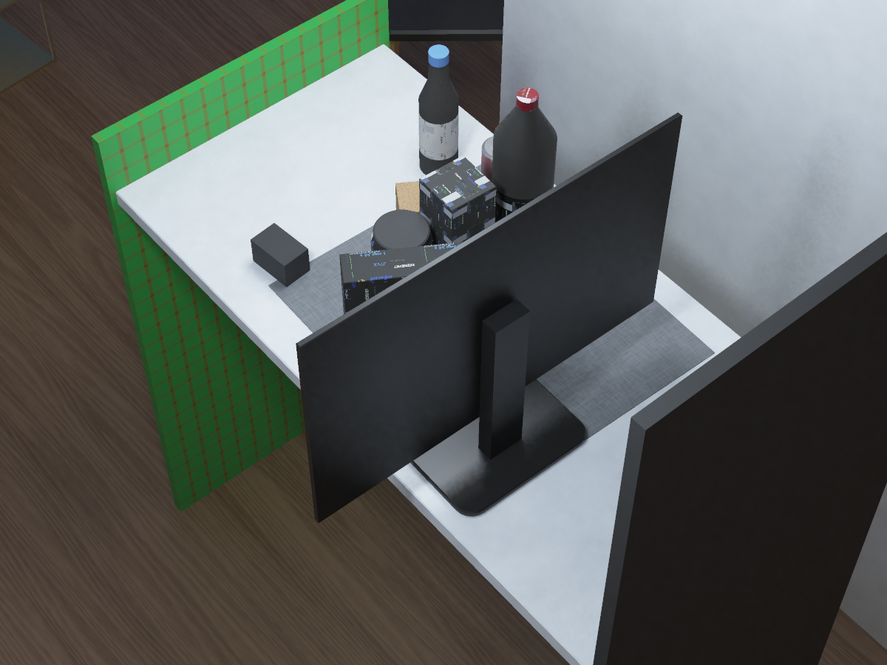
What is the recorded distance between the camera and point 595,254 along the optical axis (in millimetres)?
2101

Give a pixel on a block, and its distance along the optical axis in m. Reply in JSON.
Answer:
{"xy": [280, 254], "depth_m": 2.393}

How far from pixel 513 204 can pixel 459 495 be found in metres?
0.43

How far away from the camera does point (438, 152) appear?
8.241 ft

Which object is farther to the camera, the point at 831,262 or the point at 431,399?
the point at 831,262

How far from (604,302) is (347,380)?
45.0 centimetres

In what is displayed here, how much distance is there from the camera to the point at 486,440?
7.196 ft

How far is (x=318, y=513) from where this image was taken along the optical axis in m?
2.06

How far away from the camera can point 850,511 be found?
2.25 metres

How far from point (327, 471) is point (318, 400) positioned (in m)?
0.14

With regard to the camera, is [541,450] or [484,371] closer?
[484,371]

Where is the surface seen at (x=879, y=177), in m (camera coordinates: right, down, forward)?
(0.629, -0.223, 2.394)

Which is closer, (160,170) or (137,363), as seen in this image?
(160,170)

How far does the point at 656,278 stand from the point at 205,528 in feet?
4.23

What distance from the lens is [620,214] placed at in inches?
81.81

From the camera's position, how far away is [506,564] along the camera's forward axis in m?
2.13

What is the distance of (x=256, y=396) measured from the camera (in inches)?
124.09

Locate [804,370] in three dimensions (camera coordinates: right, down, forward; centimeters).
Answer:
(38.6, 4.1, 177.6)
